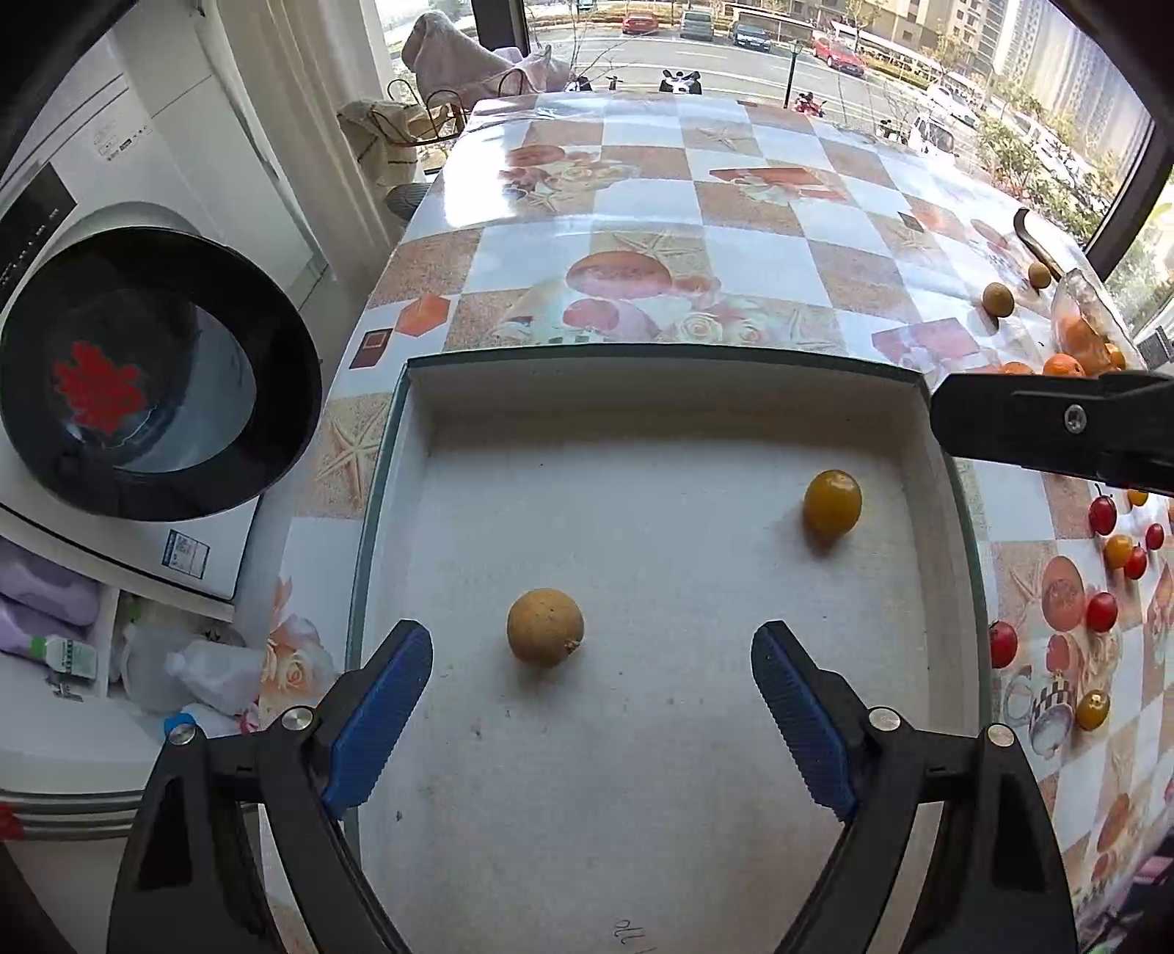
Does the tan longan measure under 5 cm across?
Yes.
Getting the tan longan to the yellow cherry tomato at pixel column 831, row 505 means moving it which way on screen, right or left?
right
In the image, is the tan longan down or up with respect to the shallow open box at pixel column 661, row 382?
down
